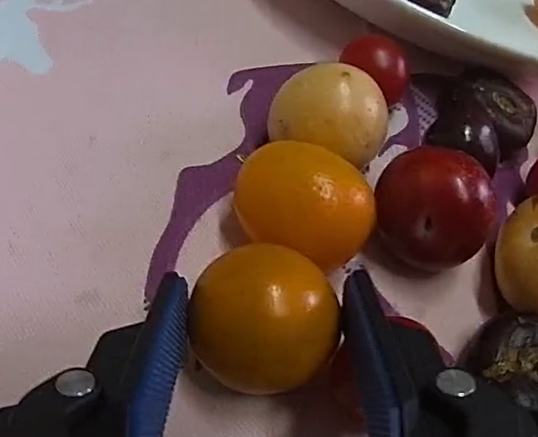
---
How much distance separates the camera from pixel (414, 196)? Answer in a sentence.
Its depth is about 14.4 centimeters.
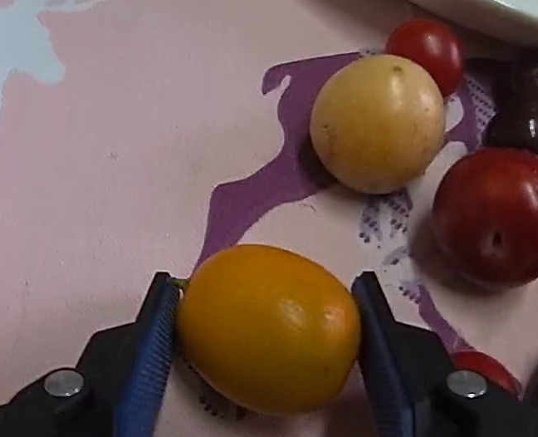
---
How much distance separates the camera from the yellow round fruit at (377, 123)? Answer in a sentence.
I'd say 13.3 centimeters.
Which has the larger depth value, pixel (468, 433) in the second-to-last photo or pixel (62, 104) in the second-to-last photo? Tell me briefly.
Pixel (62, 104) in the second-to-last photo, I'd say.
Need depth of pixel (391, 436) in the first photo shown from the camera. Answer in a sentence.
I'd say 7.3 centimeters.
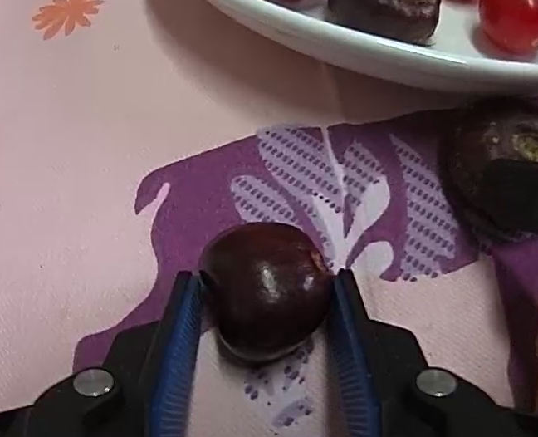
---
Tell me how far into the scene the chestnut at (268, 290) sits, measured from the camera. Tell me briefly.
Estimated at 11.2 centimeters.
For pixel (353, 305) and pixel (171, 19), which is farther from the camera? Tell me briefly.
Pixel (171, 19).
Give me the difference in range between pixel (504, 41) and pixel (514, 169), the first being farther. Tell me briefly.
4.0 centimeters more distance.
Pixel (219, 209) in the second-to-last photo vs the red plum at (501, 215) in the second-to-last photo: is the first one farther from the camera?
yes
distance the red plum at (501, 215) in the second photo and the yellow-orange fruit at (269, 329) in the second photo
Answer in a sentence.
I'd say 6.5 centimeters.
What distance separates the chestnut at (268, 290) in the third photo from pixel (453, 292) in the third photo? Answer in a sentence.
They're about 5.4 centimeters apart.
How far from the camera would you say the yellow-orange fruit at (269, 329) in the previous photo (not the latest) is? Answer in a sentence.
It's about 9.9 centimeters away.
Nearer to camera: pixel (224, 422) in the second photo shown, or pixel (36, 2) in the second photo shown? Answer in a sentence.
The closer one is pixel (224, 422) in the second photo shown.
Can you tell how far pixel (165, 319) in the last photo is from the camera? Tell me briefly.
Depth: 10.2 centimeters.
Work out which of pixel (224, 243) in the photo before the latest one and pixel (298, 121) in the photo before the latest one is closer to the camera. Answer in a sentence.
That would be pixel (224, 243) in the photo before the latest one.
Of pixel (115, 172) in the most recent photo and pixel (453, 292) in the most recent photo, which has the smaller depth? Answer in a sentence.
Pixel (453, 292) in the most recent photo sits closer.
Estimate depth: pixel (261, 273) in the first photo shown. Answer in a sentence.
I'd say 11.3 centimeters.
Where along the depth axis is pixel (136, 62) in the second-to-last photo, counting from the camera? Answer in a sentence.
It's 17.4 centimeters away.
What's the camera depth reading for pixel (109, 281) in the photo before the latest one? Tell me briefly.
Around 13.1 centimeters.
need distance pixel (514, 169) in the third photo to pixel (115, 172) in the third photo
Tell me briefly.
Roughly 11.6 centimeters.
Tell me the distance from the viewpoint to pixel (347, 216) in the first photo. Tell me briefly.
Close to 13.6 centimeters.
